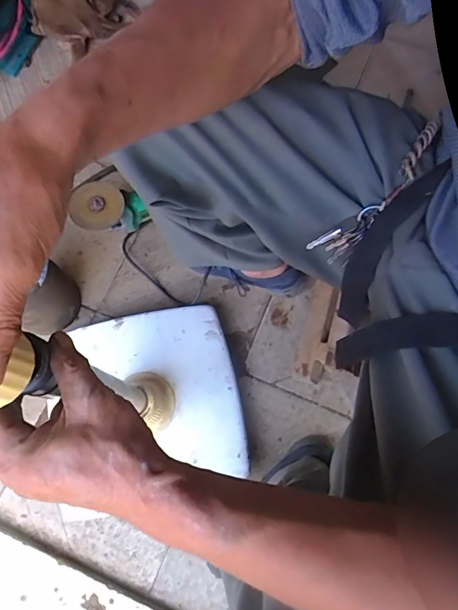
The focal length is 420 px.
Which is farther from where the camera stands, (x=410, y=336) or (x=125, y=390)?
(x=125, y=390)

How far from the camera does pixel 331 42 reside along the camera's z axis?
31.1 cm

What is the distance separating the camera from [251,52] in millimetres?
305

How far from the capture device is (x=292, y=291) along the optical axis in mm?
813

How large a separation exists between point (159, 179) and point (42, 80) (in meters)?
0.810

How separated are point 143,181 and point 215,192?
0.253ft

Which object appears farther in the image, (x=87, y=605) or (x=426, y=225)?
(x=87, y=605)

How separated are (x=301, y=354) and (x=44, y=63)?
35.75 inches

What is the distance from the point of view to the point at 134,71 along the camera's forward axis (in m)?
0.241

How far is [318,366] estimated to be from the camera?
2.465 ft

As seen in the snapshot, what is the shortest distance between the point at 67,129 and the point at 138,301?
2.081 feet

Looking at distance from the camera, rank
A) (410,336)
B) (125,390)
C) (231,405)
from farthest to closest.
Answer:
(231,405) → (125,390) → (410,336)

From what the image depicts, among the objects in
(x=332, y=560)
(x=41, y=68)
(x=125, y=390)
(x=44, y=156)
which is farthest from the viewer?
(x=41, y=68)

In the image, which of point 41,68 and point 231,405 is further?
point 41,68

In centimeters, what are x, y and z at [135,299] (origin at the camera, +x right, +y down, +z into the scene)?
(-18.6, -1.1, 83.5)

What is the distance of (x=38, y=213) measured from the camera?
0.201 meters

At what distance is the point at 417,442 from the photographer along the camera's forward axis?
1.740 ft

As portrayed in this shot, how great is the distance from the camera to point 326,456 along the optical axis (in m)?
0.644

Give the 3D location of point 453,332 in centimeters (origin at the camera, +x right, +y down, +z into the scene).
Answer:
(19.3, 2.4, 36.1)

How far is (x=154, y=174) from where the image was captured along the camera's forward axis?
41.8 centimetres

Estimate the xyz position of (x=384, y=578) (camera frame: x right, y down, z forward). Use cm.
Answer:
(8.1, 14.3, 21.9)

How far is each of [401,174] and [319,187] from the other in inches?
3.28

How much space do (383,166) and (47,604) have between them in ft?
2.657
